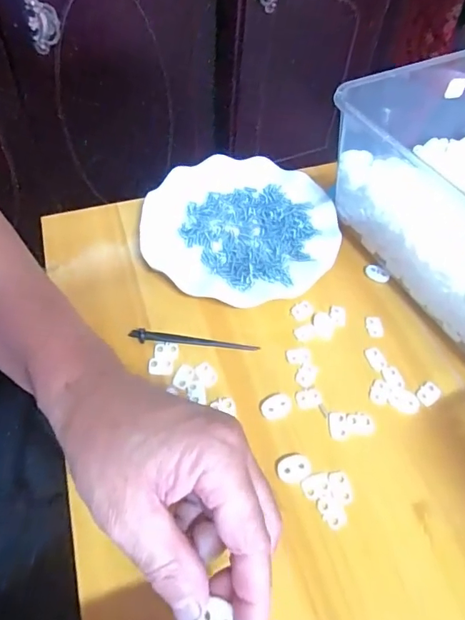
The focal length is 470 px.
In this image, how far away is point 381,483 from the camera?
0.340m

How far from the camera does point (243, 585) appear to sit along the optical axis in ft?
0.762

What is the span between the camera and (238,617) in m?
0.231

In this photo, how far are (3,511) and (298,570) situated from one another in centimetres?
23.1

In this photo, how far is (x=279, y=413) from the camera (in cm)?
35.7

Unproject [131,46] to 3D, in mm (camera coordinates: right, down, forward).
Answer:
(-164, -429, 694)

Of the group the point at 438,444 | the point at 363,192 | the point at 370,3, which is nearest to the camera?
the point at 438,444

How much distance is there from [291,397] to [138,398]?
15.1cm

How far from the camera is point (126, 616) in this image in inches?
11.78

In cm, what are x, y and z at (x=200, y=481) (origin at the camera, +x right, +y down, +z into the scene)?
(-1.5, 7.6, 23.2)

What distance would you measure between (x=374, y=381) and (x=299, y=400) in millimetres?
63

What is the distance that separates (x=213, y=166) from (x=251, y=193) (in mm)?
49

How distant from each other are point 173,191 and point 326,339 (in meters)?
0.208

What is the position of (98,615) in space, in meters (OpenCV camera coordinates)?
(-0.075, 0.167, 0.296)

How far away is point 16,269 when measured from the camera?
0.292 metres

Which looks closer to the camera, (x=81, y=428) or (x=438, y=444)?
(x=81, y=428)

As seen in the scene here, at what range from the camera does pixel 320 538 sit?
322 mm

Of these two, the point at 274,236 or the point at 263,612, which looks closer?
the point at 263,612

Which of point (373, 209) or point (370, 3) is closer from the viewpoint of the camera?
point (373, 209)

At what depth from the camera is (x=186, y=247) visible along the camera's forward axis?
43.4cm

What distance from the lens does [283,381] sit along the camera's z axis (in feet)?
1.229

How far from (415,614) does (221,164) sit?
390 millimetres

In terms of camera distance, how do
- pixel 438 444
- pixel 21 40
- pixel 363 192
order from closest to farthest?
pixel 438 444 → pixel 363 192 → pixel 21 40
